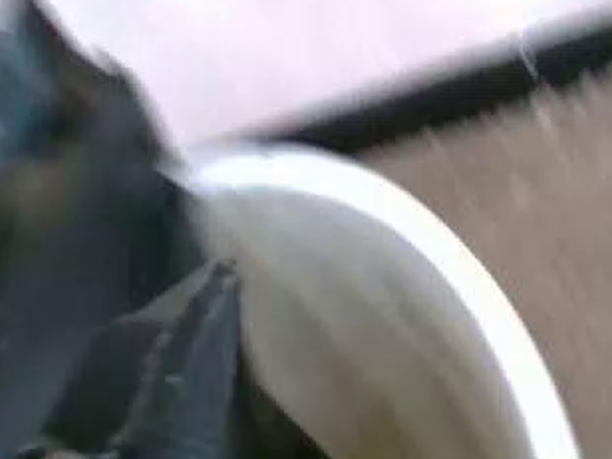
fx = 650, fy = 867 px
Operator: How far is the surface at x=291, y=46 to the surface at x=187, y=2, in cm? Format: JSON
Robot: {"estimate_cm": 7.9}
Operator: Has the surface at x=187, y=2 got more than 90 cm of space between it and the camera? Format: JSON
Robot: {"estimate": false}
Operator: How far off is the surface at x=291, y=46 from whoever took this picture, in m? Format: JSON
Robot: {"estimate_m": 0.498}
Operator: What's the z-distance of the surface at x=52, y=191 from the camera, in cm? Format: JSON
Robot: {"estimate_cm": 22.6}
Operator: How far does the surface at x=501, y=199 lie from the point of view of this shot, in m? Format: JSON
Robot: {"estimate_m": 0.501}
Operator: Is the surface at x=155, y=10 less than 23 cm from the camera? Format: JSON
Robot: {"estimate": false}
